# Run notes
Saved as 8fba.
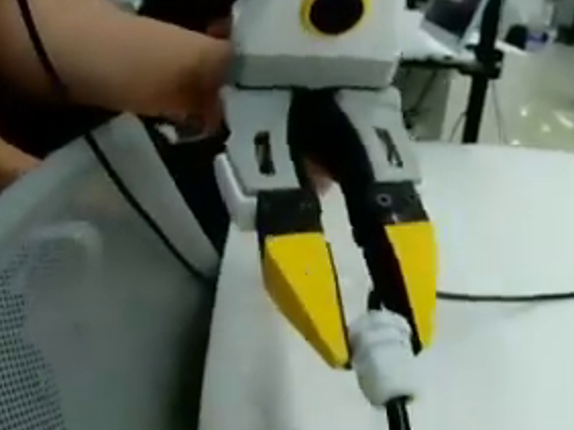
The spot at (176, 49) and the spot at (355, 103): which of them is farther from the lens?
In terms of distance to the camera, between the spot at (176, 49) and the spot at (355, 103) the larger belongs to the spot at (176, 49).
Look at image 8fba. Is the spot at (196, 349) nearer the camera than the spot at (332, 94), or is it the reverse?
Depth-wise, of the spot at (196, 349) and the spot at (332, 94), the nearer is the spot at (332, 94).
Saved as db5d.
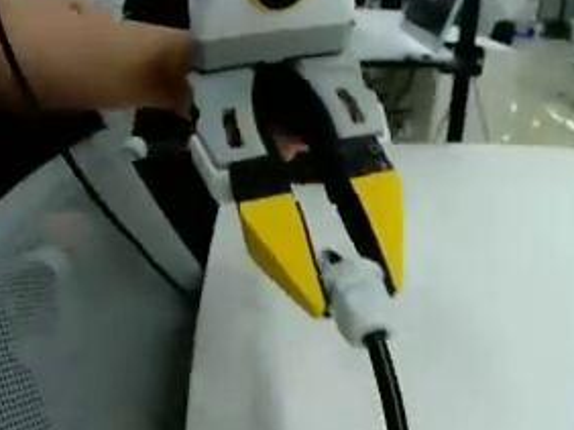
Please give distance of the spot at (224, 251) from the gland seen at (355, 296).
The spot at (224, 251) and the gland seen at (355, 296) are 319 millimetres apart.
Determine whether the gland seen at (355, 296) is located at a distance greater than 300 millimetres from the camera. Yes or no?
no
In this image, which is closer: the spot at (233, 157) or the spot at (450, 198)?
For the spot at (233, 157) versus the spot at (450, 198), closer to the camera is the spot at (233, 157).
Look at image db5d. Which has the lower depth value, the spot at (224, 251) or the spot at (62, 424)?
Looking at the spot at (224, 251) and the spot at (62, 424), what sits nearer the lens is the spot at (62, 424).
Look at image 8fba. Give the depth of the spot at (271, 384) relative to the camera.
The estimated depth of the spot at (271, 384) from the camera is 290 millimetres.
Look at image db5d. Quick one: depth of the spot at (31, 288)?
The spot at (31, 288) sits 256 millimetres from the camera.
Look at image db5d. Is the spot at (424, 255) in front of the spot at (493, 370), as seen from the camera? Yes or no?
no
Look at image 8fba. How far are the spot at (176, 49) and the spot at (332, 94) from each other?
The straight-line distance between the spot at (176, 49) and the spot at (332, 94) is 138 millimetres.
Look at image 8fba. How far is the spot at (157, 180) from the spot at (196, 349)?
A straight line from the spot at (157, 180) to the spot at (196, 349) would be 148 millimetres long.
